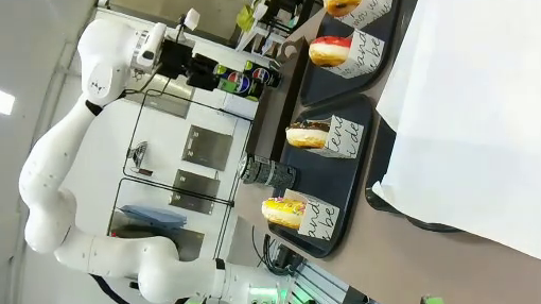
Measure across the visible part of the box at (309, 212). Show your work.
Actual size ≈ 5.7 cm
Endpoints: (302, 234), (314, 198)
Size in pixels = sqrt((314 - 302)^2 + (234 - 198)^2) = 38 px
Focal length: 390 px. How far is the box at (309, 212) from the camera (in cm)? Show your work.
Depth = focal length * actual size / size in pixels = 390 * 5.7 / 38 = 58.5 cm
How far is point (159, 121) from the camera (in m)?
3.77
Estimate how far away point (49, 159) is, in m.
0.72
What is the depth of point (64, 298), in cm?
367.6
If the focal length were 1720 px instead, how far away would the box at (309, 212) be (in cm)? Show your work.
Depth = focal length * actual size / size in pixels = 1720 * 5.7 / 38 = 258.0 cm
